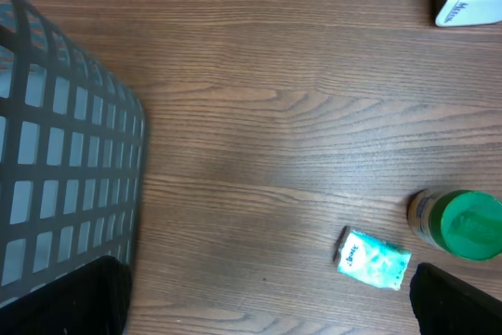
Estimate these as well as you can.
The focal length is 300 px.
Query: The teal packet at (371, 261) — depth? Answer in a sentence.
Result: It's 0.343 meters away.
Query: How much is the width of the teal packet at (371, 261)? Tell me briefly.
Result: Approximately 0.049 meters.
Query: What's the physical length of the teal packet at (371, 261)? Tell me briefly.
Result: 0.077 meters.
